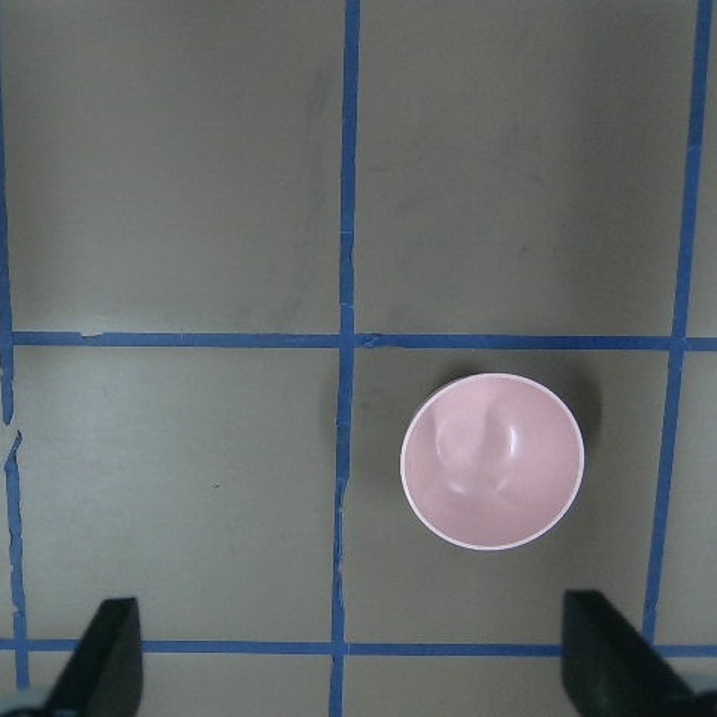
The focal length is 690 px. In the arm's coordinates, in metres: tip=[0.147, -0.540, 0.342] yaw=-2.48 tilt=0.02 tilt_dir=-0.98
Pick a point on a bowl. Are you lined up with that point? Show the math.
Bowl: pixel (493, 448)
Going straight down, the gripper lands at: (316, 398)
Offset right in the picture ≈ 0.128 m
Offset up in the picture ≈ -0.039 m
Picture right, in the arm's axes = (cos(yaw), sin(yaw)) = (cos(-2.48), sin(-2.48)) = (-0.789, -0.614)
Picture up, in the arm's axes = (-sin(yaw), cos(yaw)) = (0.614, -0.789)
Move = offset right × picture right + offset up × picture up = 0.128 × (-0.789, -0.614) + (-0.039) × (0.614, -0.789) = (-0.125, -0.048) m
Goal = tip + move = (0.147, -0.540) + (-0.125, -0.048) = (0.022, -0.588) m
Length of the move = √((-0.125)² + (-0.048)²) = 0.134 m
Lined up (within 0.02 m)? 0.134 ≥ 0.02, so no
